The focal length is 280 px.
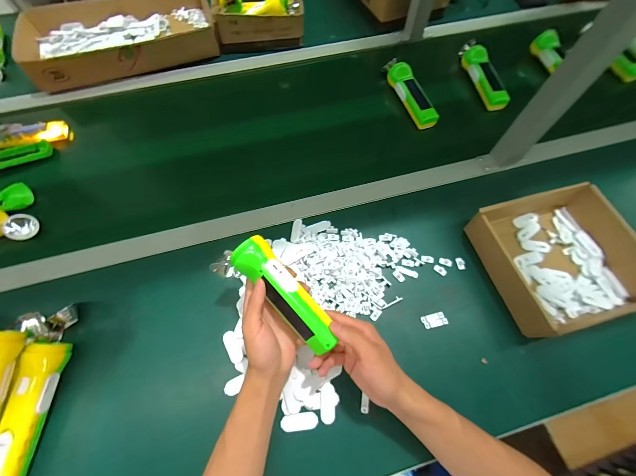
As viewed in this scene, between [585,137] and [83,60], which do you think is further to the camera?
[585,137]

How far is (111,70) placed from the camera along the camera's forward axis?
0.655 meters

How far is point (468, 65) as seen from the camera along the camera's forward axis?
2.182 feet

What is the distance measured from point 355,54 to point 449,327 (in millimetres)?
769

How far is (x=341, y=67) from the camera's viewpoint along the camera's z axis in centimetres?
84.2

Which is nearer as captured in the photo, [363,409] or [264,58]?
[363,409]

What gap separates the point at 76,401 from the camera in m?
0.399

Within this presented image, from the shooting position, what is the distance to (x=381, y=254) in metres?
0.487

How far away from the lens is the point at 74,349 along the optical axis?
1.381 feet

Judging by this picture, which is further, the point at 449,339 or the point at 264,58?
the point at 264,58

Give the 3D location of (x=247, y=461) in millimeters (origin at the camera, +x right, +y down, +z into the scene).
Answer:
(-81, 258, 323)

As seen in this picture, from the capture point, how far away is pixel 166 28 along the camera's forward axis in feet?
2.481

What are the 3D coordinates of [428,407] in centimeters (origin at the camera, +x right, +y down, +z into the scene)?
(12.6, 19.4, 32.1)

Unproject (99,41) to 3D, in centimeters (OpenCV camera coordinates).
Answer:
(-56.0, -50.4, 71.9)

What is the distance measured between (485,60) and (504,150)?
29.0cm

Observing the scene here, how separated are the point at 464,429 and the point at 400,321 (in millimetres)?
156

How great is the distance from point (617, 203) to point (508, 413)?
852 mm

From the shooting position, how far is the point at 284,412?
39.2 centimetres

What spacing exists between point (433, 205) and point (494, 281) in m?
0.166

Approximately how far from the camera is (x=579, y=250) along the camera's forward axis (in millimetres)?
492

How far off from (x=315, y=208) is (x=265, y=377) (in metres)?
0.299

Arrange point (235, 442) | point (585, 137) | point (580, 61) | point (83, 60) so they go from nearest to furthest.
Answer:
1. point (235, 442)
2. point (580, 61)
3. point (83, 60)
4. point (585, 137)

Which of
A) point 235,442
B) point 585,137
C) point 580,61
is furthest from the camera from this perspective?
point 585,137
